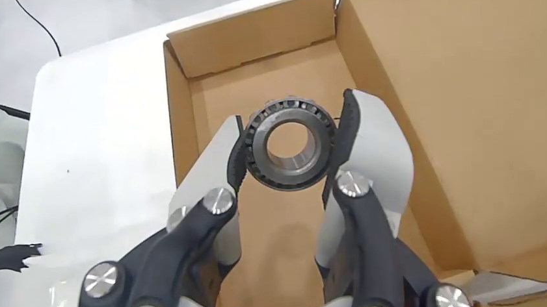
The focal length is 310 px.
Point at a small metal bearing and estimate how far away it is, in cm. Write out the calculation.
Pixel: (289, 173)
Endpoints: (276, 189), (299, 98)
Size in pixels = √((299 − 276)² + (189 − 98)²) = 94 px
Physical size ≈ 3.8 cm
Distance = focal length × physical size / size in pixels = 310 × 3.8 / 94 = 12.5 cm
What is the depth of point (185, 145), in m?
0.322
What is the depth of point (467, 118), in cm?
25.1
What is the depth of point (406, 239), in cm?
28.2
